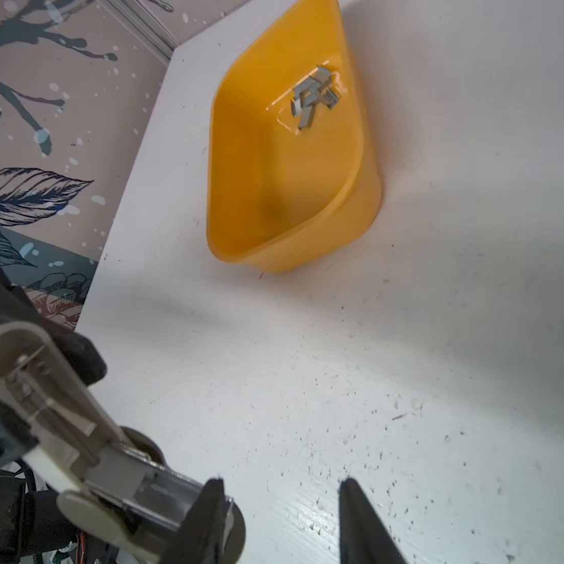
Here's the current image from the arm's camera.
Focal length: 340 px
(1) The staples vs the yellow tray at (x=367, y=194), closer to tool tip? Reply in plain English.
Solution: Between the yellow tray and the staples, the end-of-arm tool is nearest to the yellow tray.
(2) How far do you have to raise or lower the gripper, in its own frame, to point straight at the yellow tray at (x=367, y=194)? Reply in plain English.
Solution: The gripper's vertical error to the yellow tray at (x=367, y=194), expressed in its own frame, is 3.7 cm up.
